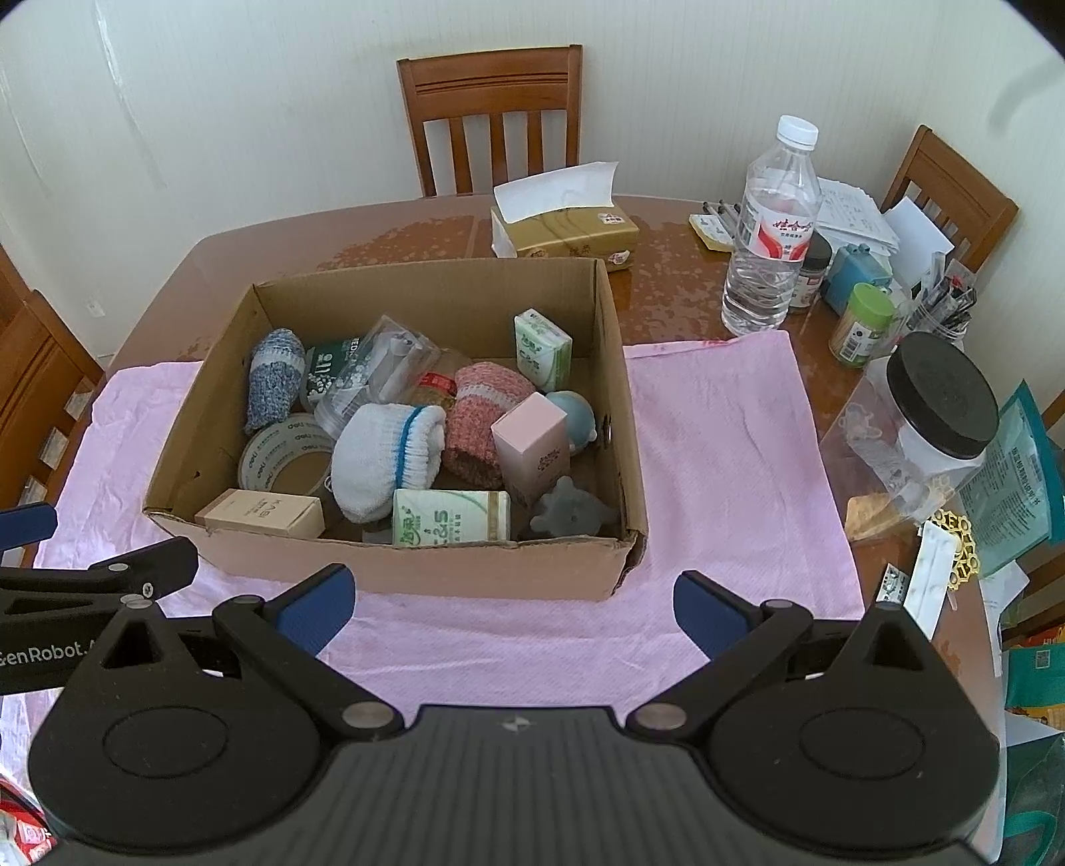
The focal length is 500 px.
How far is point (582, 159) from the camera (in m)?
1.023
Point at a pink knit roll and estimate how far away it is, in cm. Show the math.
Pixel: (490, 389)
Endpoints: (461, 478), (501, 366)
Size in the image = sqrt((501 - 461)^2 + (478 - 366)^2) = 119 px
Physical size ≈ 8.6 cm
Depth = focal length * physical size / size in the image = 500 * 8.6 / 119 = 36.1 cm
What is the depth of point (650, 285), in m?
0.491
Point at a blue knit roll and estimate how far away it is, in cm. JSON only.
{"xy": [279, 362], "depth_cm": 34.2}
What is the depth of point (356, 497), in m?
0.284
